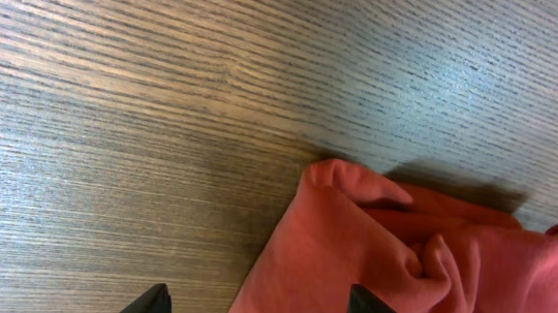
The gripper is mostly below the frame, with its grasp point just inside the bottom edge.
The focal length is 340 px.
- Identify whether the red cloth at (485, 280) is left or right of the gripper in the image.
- right
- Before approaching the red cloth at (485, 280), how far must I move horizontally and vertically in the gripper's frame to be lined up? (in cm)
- right by 9.7 cm / down by 2.9 cm
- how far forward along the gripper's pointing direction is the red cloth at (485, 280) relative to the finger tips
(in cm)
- 3.9 cm
